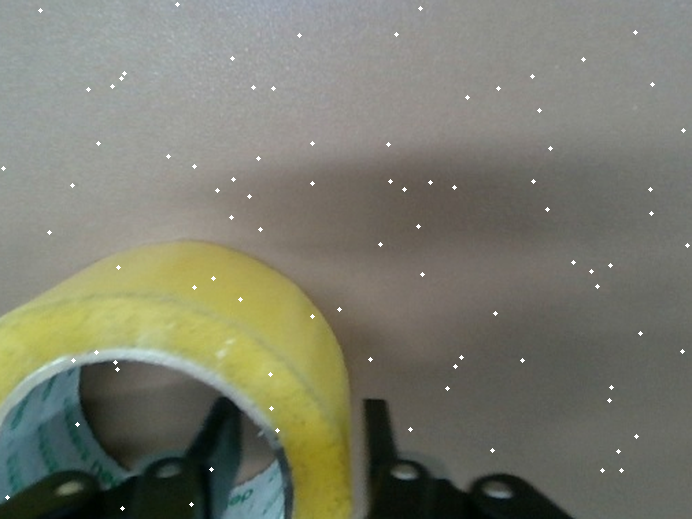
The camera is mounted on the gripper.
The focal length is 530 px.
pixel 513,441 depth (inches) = 7.5
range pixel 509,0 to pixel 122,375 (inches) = 6.9
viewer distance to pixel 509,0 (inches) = 6.1
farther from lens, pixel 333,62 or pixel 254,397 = pixel 333,62
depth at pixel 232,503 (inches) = 7.0
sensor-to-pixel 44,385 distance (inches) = 6.3
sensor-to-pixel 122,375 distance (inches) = 7.3
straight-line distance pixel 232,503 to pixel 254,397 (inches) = 2.8
